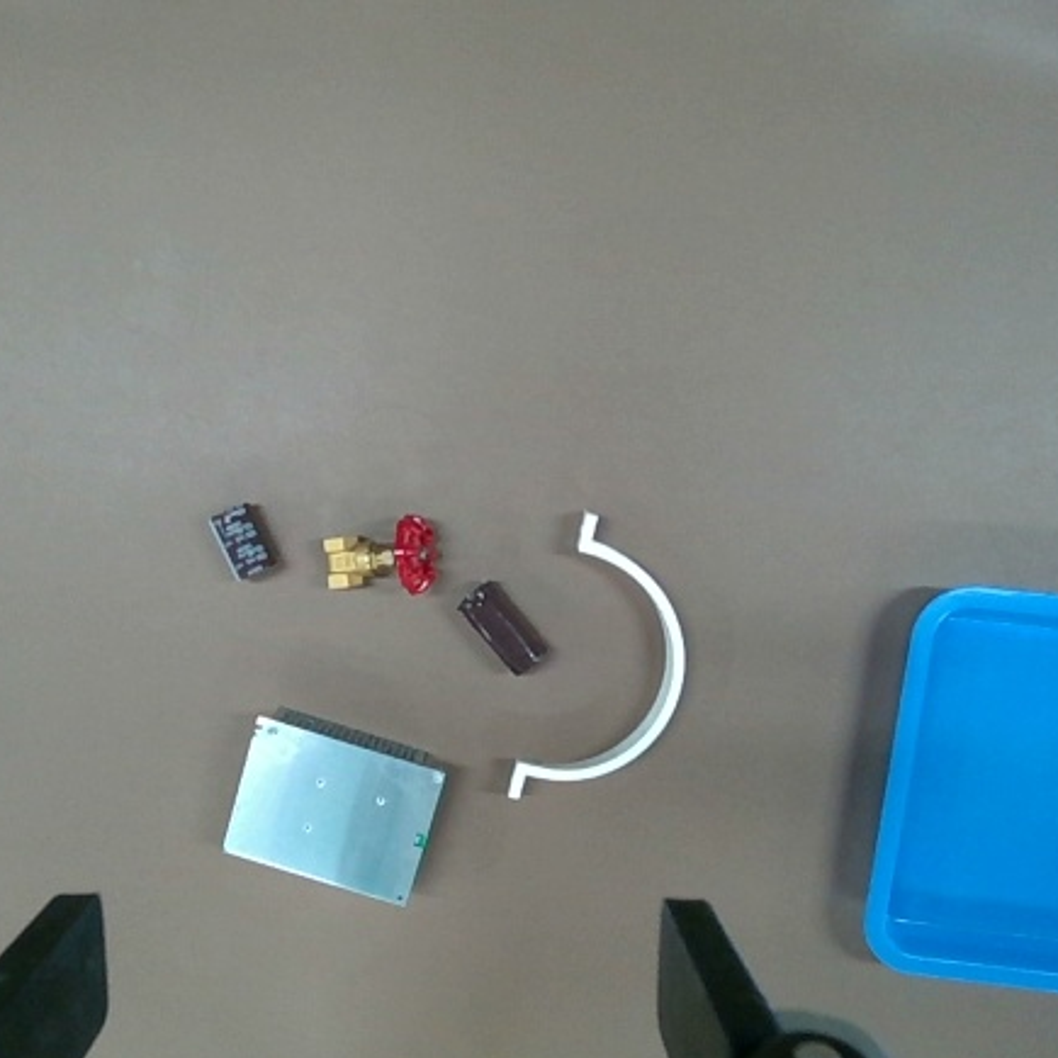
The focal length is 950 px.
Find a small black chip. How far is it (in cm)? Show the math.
Location: (242, 541)
Edges: (228, 507), (262, 575)
Span in pixels = √((262 - 228)² + (575 - 507)²) = 76 px
True span ≈ 5.0 cm
Distance from the camera = focal length · true span / span in pixels = 950 · 5.0 / 76 = 62.5 cm
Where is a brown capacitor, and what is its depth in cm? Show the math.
Location: (502, 626)
Edges: (472, 588), (534, 667)
Span in pixels = √((534 - 472)² + (667 - 588)²) = 100 px
True span ≈ 6.6 cm
Distance from the camera = focal length · true span / span in pixels = 950 · 6.6 / 100 = 62.7 cm
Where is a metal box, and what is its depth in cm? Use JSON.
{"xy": [341, 806], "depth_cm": 62.8}
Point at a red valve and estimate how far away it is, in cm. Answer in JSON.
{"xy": [385, 560], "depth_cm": 62.6}
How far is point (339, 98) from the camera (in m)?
0.615
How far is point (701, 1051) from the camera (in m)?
0.127
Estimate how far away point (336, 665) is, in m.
0.657
